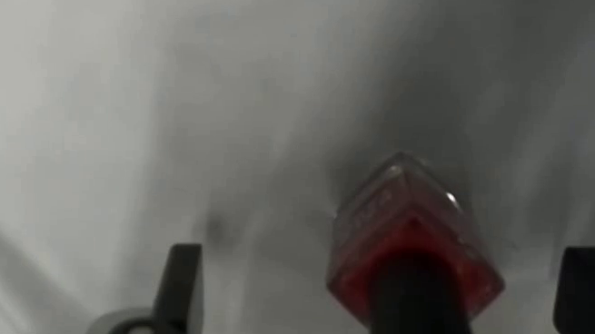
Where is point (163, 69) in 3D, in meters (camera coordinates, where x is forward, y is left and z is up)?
(0.173, 0.035, 0.026)

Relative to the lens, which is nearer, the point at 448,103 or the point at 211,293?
the point at 448,103

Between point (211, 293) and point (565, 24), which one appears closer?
point (565, 24)

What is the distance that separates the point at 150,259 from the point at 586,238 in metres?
0.117

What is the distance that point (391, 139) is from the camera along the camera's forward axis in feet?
0.566

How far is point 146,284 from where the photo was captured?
190 mm

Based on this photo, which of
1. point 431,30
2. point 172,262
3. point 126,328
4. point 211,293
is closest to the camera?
point 126,328

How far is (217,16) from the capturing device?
168 mm

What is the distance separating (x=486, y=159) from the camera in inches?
6.77

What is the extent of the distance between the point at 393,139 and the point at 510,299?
0.179 ft

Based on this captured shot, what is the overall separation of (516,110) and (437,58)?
0.077 feet

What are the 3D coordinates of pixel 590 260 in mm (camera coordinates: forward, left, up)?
(151, -64, -21)

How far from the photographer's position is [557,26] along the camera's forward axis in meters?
0.161

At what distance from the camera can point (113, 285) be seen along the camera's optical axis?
19.1 cm

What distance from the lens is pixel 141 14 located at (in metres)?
0.169

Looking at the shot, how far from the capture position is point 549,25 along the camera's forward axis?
16.2cm

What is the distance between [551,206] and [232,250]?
8.5cm
